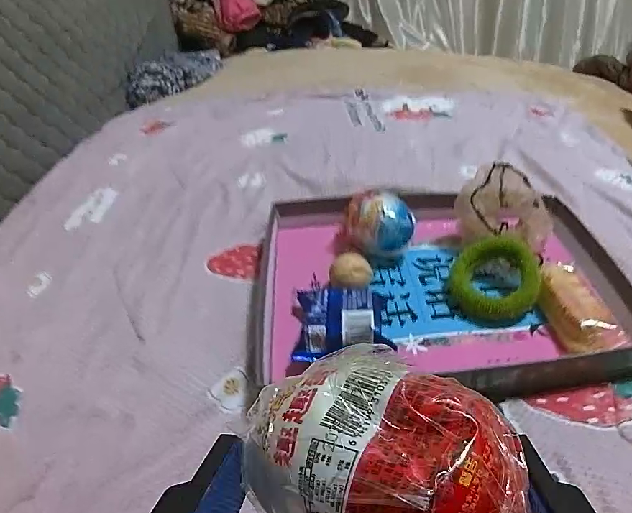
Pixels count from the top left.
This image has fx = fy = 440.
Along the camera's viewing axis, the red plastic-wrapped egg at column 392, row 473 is 0.076m out.
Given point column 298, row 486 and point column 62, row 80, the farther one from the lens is point column 62, row 80.
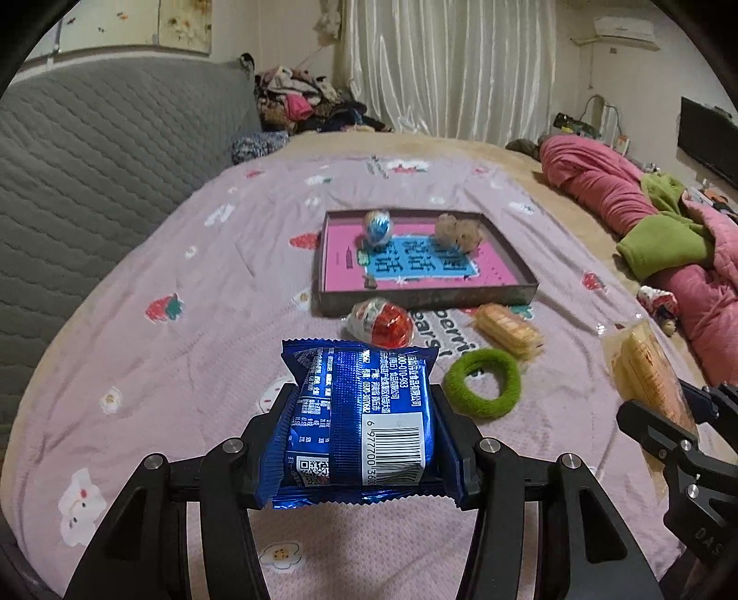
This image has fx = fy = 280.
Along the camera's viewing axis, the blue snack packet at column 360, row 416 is 0.098m out.
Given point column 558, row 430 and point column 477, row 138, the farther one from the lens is point column 477, row 138.
